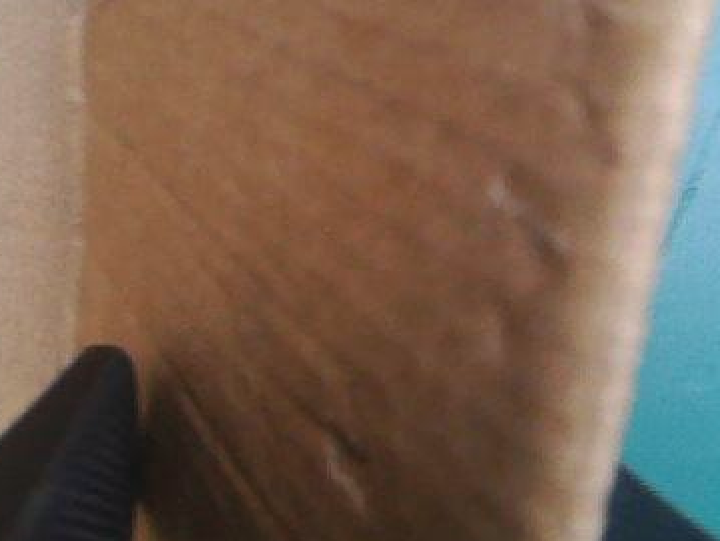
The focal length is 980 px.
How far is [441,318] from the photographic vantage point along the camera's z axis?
75 mm

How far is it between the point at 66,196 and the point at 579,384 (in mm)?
113

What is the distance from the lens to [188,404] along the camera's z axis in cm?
11.4

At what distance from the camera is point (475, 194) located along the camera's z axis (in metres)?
0.071

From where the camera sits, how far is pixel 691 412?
180mm

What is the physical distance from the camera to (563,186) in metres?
0.068

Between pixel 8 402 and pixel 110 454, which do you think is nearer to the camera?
pixel 110 454

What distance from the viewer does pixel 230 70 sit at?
99mm

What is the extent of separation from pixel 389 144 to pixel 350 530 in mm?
34

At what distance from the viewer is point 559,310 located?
0.231ft

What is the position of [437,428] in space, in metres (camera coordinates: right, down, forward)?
(0.006, 0.012, 0.077)

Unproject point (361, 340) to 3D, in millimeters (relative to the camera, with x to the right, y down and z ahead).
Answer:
(0, 6, 83)

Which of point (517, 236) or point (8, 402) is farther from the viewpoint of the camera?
point (8, 402)

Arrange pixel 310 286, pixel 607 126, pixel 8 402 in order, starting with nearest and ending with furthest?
pixel 607 126 → pixel 310 286 → pixel 8 402

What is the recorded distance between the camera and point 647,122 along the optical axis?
0.066 meters

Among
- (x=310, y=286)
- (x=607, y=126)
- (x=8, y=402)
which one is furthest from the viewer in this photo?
(x=8, y=402)

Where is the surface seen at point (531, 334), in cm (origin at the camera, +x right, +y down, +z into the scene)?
(1.2, 0.4, 7.2)

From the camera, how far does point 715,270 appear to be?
170 millimetres

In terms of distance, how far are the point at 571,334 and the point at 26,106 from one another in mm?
115

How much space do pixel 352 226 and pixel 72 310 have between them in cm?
9.9

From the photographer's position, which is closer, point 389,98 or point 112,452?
point 389,98
